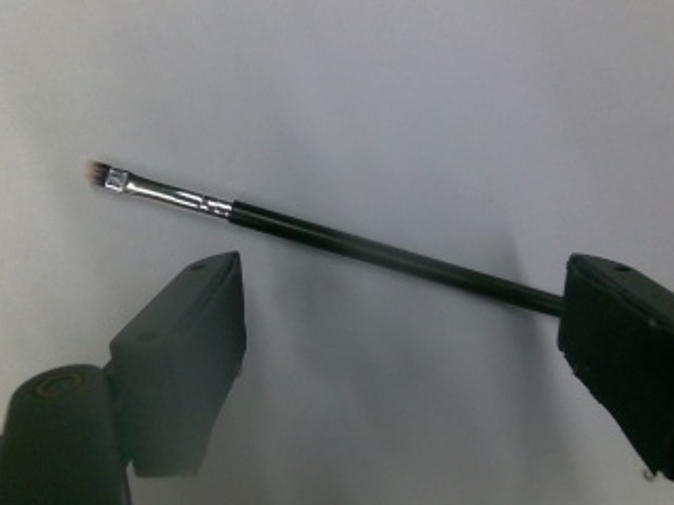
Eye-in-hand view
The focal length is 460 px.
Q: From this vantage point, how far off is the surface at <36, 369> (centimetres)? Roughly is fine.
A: 12
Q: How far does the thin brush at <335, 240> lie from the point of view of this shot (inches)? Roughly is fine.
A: 5
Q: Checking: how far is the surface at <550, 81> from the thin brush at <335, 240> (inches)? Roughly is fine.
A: 3
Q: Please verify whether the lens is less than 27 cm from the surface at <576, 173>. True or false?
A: True
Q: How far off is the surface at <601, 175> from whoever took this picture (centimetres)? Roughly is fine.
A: 12
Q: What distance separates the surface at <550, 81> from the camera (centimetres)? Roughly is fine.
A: 11
